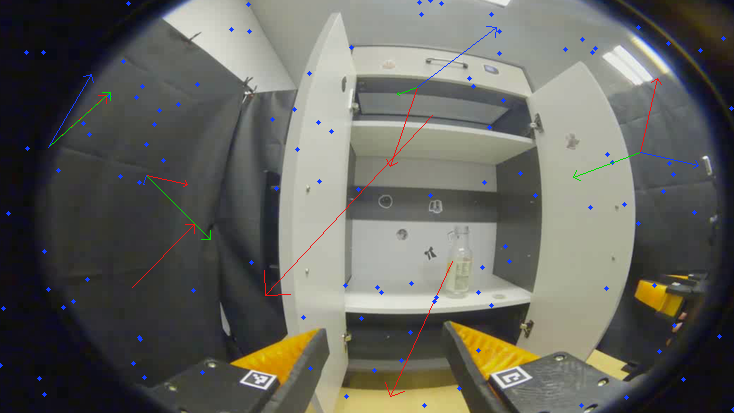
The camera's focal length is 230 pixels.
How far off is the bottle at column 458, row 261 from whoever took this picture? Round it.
Maybe 0.48 m.
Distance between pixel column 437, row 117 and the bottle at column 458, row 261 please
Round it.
Close to 0.55 m.
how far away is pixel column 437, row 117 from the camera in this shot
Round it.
Looks like 0.70 m.
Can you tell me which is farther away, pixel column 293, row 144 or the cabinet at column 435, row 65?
The cabinet at column 435, row 65 sits farther back.
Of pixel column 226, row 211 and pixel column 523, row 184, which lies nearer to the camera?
Pixel column 523, row 184 is nearer the lens.
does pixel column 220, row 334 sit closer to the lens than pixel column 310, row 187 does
No
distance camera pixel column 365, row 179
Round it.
0.73 m.
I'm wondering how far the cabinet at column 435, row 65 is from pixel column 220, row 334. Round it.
Looks like 1.40 m.
